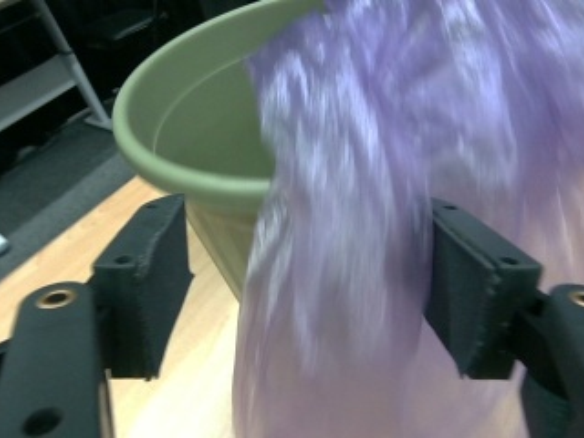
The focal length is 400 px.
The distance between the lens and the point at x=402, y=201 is 10.4 cm.
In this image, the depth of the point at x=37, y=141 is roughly 189.9 cm.
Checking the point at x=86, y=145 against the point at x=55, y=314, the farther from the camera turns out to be the point at x=86, y=145.
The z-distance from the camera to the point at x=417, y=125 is 12.6 cm.
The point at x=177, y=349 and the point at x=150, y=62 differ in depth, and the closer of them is the point at x=150, y=62.
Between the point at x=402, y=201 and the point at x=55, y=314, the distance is 8.2 cm.
